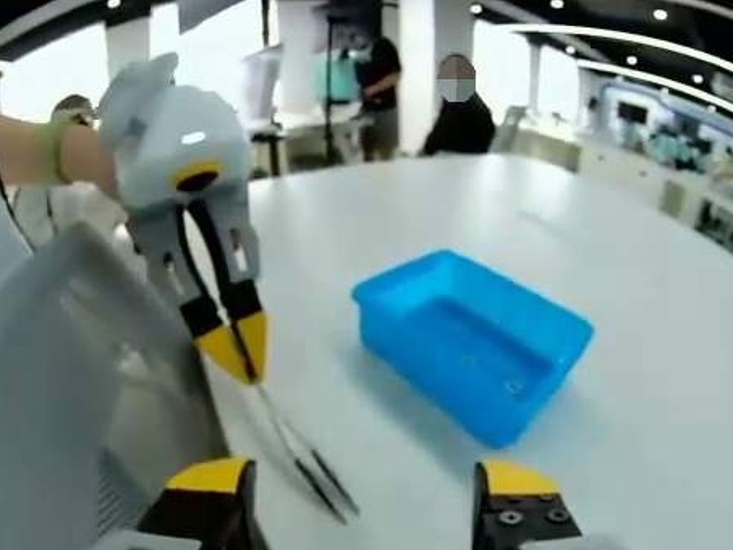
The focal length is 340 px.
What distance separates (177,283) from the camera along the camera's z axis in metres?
0.190

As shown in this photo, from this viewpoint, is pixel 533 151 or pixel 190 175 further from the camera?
pixel 533 151

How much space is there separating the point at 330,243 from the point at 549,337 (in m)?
0.312

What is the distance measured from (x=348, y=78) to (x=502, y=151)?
38.95 inches

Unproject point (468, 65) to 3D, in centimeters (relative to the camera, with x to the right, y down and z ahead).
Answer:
(59.1, -122.6, 166.8)

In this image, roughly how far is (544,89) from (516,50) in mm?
835

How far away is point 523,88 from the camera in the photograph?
4357 millimetres

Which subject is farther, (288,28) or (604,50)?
(604,50)

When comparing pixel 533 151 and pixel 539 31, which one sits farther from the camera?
pixel 539 31

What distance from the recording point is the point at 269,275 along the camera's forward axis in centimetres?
39.7

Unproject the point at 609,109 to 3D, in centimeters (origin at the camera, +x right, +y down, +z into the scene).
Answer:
(395.4, -278.6, 410.0)

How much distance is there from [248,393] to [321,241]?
27.4cm

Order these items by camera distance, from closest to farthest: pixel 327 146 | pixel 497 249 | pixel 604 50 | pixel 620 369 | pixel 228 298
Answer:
pixel 228 298
pixel 620 369
pixel 497 249
pixel 327 146
pixel 604 50

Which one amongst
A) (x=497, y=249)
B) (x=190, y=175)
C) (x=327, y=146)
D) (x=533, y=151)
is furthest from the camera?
(x=533, y=151)

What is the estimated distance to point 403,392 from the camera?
247 millimetres

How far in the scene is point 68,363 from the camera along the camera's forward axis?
0.158 m

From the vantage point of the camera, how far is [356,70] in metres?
1.823

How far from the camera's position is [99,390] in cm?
17.9

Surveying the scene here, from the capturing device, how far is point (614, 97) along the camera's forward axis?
13.076 ft

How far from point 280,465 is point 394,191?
0.584 m

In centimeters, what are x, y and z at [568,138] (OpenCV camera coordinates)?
(187.5, -130.0, 261.9)

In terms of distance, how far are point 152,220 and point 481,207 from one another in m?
0.565

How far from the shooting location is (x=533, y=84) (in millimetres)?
4398
